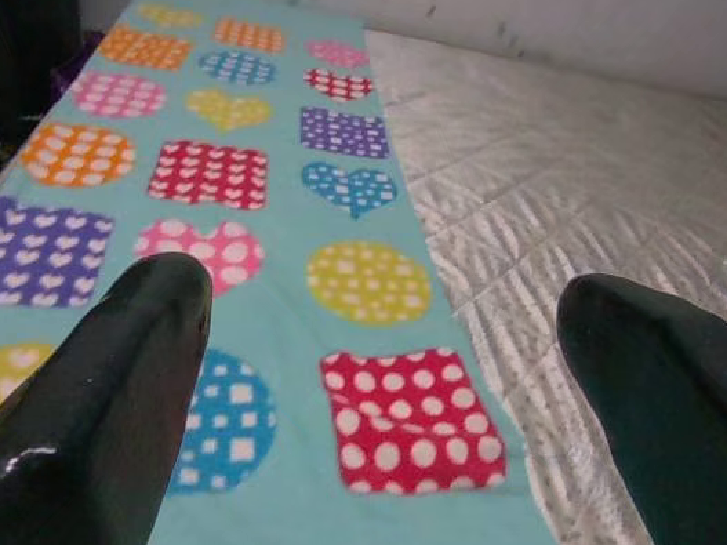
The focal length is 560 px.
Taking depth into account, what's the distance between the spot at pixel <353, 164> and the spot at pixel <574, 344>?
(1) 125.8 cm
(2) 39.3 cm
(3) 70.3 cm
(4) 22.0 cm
(3) 70.3 cm
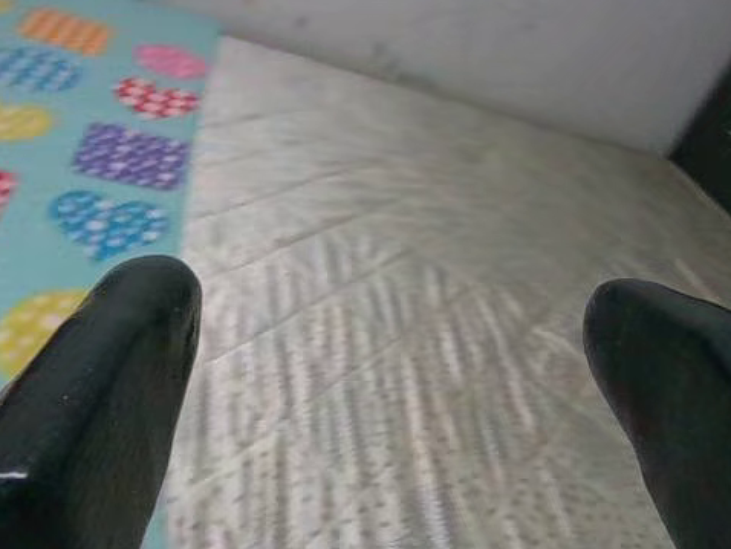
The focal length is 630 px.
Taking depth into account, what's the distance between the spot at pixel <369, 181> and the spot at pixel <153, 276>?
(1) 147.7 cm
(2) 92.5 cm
(2) 92.5 cm
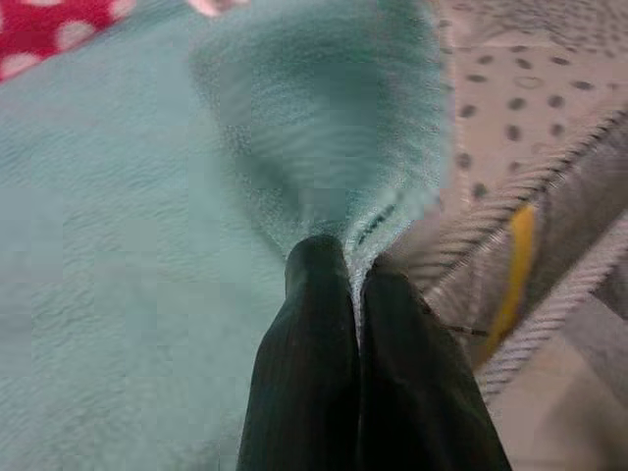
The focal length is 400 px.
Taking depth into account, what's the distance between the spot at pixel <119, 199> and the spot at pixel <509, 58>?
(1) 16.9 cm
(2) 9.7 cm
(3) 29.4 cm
(1) 16.9 cm
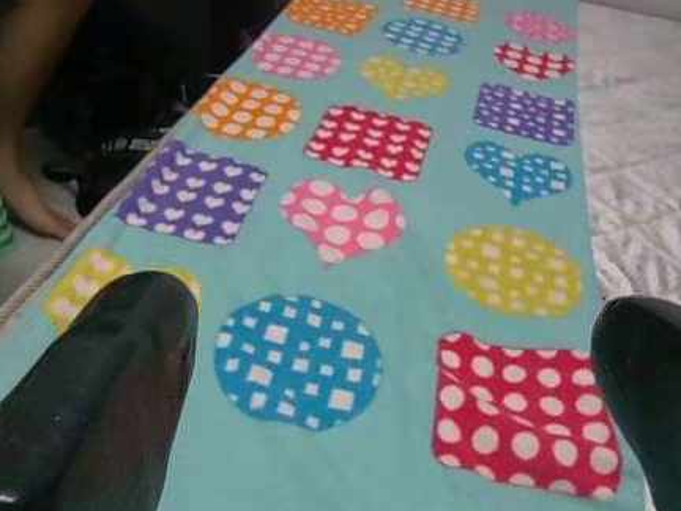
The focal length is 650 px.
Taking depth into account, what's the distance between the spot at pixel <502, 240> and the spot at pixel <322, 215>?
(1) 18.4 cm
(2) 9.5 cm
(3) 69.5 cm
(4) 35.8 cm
(1) 18.4 cm
